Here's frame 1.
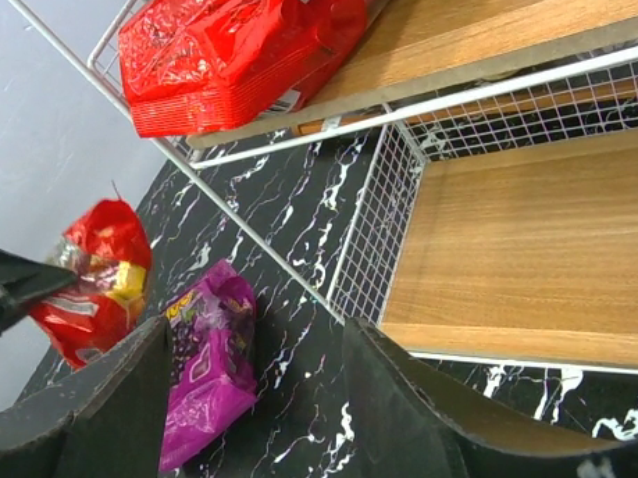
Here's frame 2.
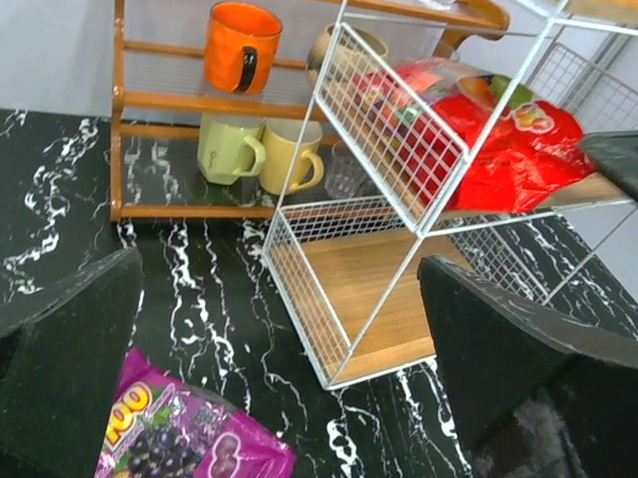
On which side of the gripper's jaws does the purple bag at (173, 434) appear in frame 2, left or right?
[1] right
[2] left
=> [2]
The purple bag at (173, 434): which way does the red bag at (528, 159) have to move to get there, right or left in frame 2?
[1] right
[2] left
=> [2]
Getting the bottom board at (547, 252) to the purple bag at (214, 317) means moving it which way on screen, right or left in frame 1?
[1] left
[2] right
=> [1]
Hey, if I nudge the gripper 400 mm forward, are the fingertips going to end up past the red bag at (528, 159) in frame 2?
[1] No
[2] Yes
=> [2]
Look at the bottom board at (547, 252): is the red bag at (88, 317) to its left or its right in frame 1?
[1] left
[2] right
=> [1]
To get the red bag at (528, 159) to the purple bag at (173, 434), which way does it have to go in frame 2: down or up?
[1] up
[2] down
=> [2]
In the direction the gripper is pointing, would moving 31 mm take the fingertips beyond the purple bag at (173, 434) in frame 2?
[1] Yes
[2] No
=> [1]
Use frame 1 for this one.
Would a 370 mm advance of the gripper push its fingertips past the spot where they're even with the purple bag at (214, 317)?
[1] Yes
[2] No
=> [1]
